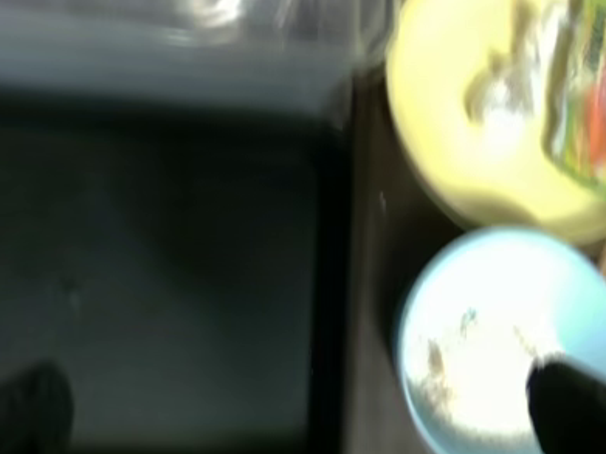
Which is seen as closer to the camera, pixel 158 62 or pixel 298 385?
pixel 158 62

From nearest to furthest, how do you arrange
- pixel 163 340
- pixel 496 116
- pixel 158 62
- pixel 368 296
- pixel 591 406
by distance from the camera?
pixel 591 406, pixel 158 62, pixel 163 340, pixel 368 296, pixel 496 116

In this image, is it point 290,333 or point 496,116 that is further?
point 496,116

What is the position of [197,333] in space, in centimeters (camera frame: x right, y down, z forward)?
(-5.4, 5.5, 26.0)

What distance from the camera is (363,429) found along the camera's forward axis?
0.881 feet

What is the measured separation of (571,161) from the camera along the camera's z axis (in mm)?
305

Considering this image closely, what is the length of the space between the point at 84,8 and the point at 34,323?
6.71 inches

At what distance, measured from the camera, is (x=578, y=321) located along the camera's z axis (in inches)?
10.60

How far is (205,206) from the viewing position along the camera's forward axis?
0.884 feet

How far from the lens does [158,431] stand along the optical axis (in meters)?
0.252

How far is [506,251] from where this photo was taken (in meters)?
0.259

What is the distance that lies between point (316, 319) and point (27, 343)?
5.72 inches

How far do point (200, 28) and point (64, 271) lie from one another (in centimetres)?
15.2

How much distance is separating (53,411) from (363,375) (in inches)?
8.01

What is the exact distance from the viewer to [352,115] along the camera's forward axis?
0.948ft

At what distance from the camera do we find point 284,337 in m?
0.268

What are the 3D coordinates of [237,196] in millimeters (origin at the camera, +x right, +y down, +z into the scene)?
(-36, -17, 273)

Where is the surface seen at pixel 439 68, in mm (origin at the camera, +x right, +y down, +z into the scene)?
(82, -95, 301)

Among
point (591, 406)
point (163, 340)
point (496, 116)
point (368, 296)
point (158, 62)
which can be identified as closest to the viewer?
point (591, 406)

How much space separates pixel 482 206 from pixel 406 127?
6.4cm

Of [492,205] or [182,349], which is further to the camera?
[492,205]

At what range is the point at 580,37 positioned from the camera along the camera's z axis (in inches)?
12.07

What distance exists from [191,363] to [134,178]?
0.101 meters
